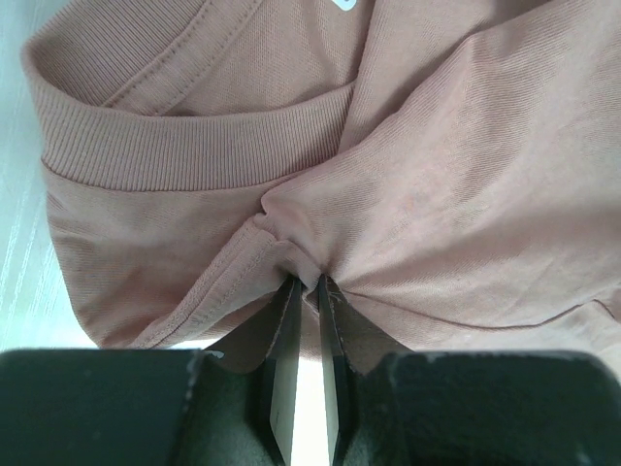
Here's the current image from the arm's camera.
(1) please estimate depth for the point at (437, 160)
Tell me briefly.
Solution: Depth: 126mm.
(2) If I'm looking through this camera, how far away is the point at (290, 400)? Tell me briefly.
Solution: 116mm or so.
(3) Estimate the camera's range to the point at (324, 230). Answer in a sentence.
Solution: It's 131mm away.
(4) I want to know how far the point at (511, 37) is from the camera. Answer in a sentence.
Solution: That's 106mm.
